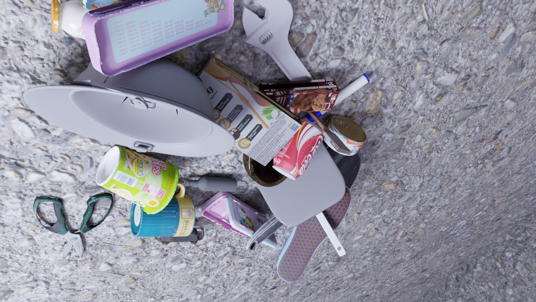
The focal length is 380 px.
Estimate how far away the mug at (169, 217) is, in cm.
75.8
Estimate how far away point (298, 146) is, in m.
0.69
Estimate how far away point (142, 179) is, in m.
0.61
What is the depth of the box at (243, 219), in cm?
88.5
